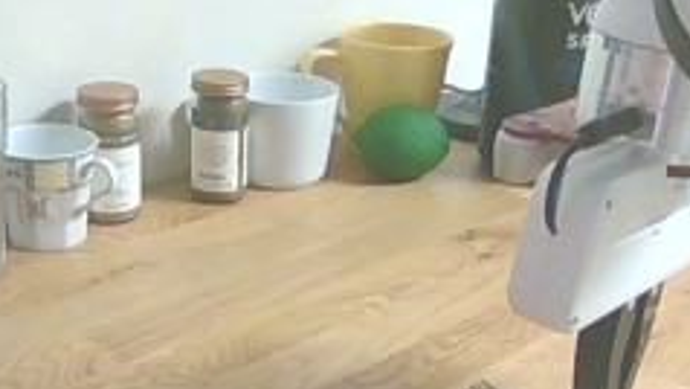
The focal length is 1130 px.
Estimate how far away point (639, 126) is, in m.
0.526
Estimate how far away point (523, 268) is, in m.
0.521
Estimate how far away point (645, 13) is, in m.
0.514
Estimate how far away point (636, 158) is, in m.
0.518
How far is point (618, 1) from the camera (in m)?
0.527
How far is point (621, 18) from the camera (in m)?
0.523
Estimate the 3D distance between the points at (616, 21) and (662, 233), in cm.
10.9
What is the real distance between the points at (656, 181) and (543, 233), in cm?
6.8
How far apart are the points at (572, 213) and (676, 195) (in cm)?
9.6
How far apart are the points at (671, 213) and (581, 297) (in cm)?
8.6
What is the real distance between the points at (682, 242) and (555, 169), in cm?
13.2
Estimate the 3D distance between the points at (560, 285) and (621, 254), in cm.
4.4
